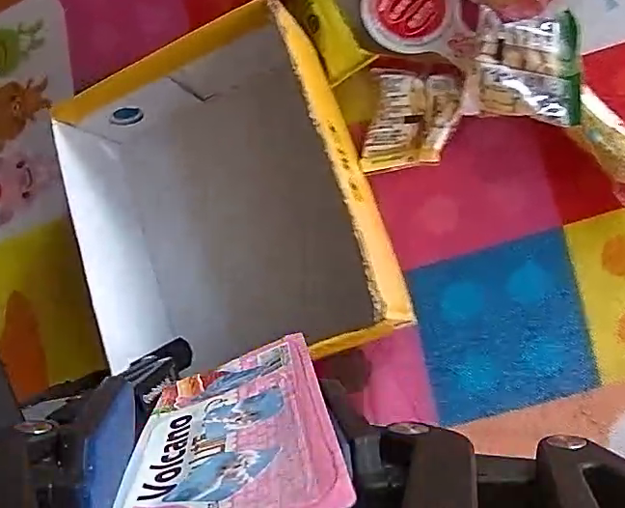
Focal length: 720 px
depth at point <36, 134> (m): 0.52
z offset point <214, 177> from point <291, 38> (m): 0.07
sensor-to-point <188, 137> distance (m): 0.47
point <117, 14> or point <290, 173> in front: point <290, 173>
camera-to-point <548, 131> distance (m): 0.43
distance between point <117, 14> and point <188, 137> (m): 0.13
